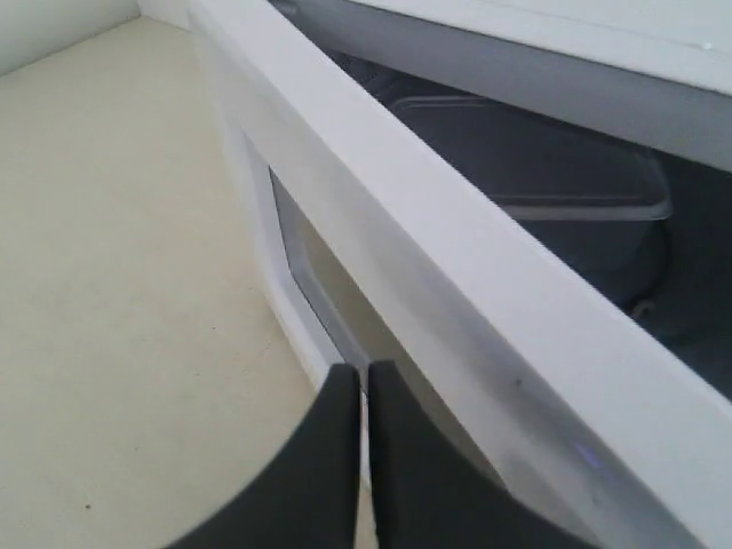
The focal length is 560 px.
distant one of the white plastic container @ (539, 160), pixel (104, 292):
pixel (104, 292)
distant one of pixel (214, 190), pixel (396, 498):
pixel (214, 190)
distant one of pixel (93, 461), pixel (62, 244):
pixel (62, 244)
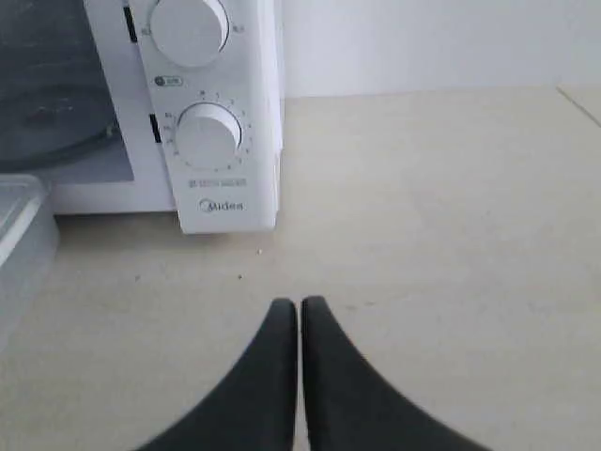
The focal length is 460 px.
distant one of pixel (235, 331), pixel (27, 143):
pixel (27, 143)
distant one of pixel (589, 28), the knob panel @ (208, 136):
pixel (589, 28)
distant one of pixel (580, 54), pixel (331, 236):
pixel (580, 54)
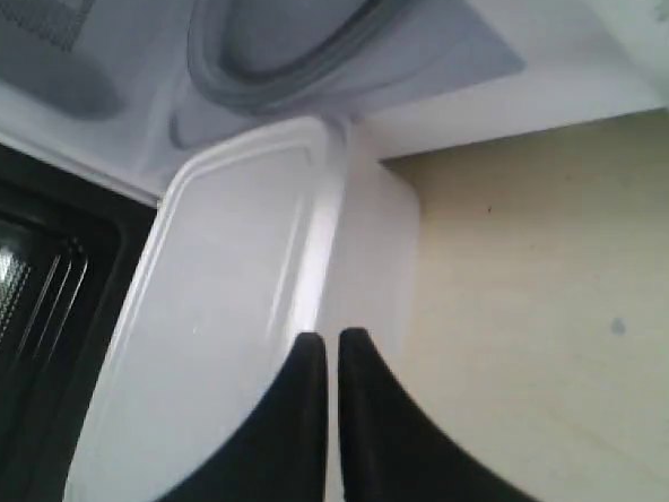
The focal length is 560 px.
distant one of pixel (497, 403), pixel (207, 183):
pixel (207, 183)
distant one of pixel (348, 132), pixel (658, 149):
pixel (348, 132)
